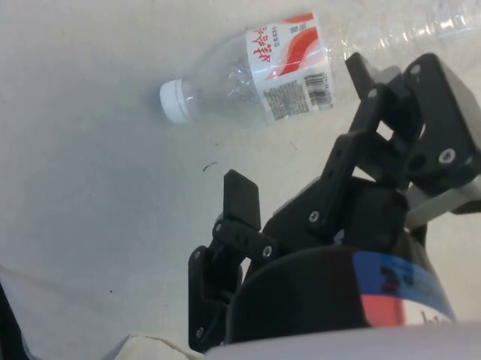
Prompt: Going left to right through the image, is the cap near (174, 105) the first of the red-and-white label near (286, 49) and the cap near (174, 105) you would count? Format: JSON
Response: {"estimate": "yes"}

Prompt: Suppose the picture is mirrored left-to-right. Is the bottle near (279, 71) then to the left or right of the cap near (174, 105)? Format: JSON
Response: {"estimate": "left"}

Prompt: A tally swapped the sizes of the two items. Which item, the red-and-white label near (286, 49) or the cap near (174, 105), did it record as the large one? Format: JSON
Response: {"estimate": "the cap"}

